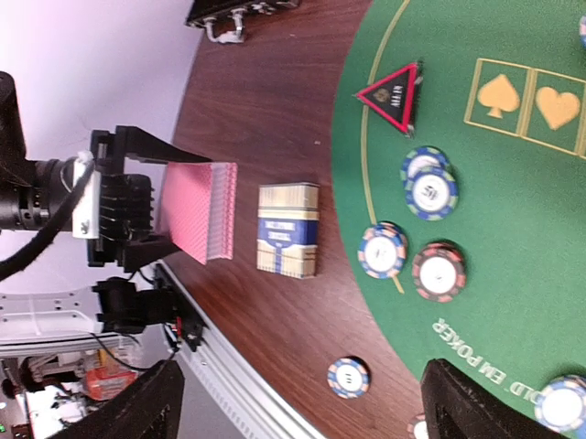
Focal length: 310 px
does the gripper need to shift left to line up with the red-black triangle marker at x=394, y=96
No.

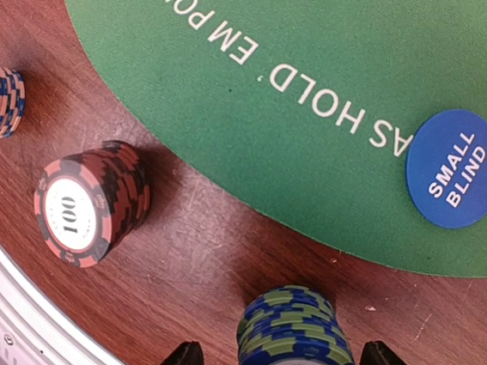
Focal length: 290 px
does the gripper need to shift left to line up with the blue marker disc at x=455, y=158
No.

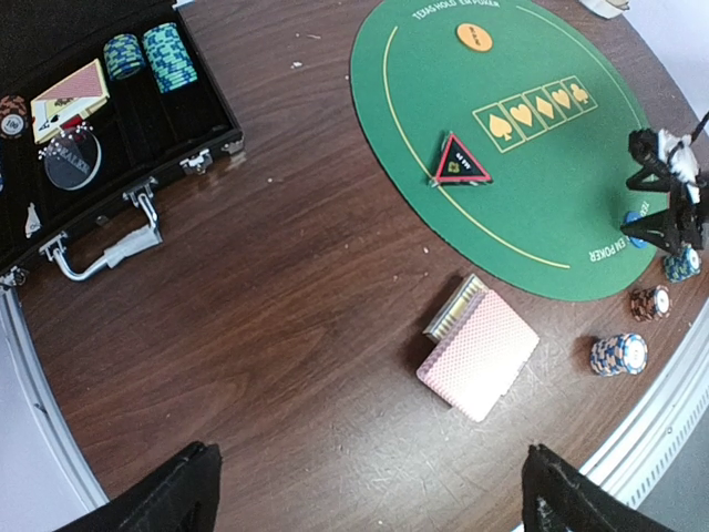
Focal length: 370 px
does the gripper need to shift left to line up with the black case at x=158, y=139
Yes.

